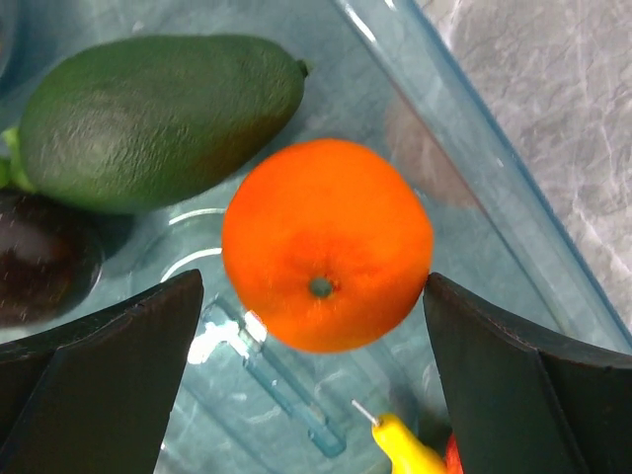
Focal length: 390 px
d(the dark green fruit at pixel (149,118), the orange at pixel (326,242)) ... 6.7 cm.
the orange at pixel (326,242) camera distance ... 11.6 cm.
deeper of the point at (380,341) and the dark green fruit at pixel (149,118) ... The point at (380,341).
distance camera to the point at (476,60) ... 16.4 cm.
the point at (70,410) distance from viewpoint ... 7.5 cm.
depth to the point at (411,229) ... 12.5 cm.
camera depth of the point at (232,204) ... 13.0 cm.
depth reading for the point at (424,354) ... 20.0 cm.
